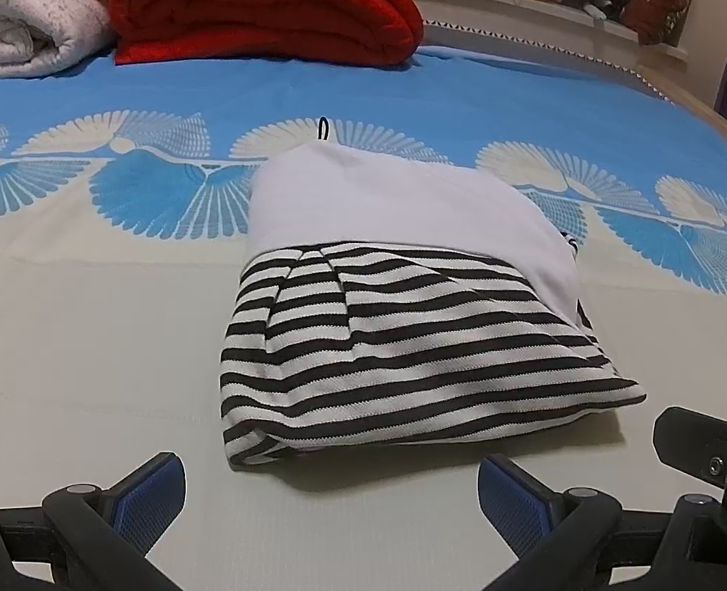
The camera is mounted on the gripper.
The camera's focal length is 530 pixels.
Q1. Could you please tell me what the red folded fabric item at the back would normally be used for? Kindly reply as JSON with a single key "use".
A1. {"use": "keeping warm or covering up"}

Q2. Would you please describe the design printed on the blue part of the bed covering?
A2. It has a row of fan-like or shell-like shapes in white, cream and blue.

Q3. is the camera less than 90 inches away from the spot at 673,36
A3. yes

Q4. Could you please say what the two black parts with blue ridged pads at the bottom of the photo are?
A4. The gripper's fingers

